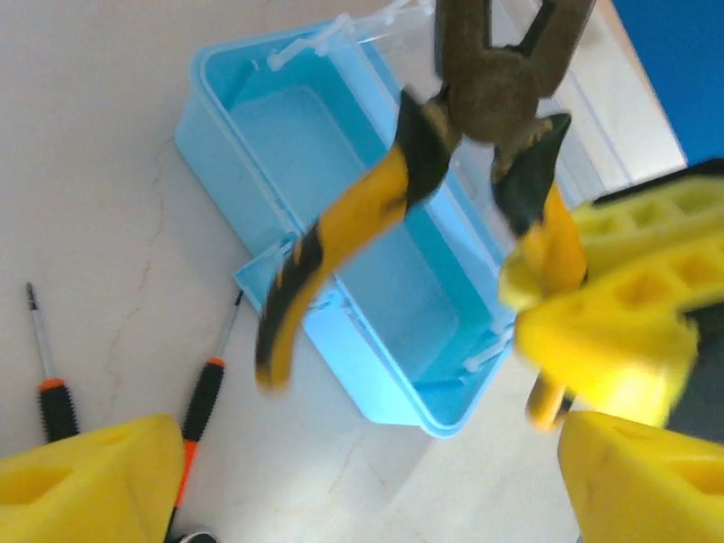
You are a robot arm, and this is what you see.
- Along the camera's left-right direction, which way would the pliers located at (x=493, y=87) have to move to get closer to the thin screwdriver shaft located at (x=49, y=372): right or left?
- left
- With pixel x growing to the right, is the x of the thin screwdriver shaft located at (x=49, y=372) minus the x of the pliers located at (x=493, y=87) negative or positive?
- negative
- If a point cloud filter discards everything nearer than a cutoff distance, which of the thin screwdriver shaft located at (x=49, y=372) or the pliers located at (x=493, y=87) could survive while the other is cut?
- the thin screwdriver shaft
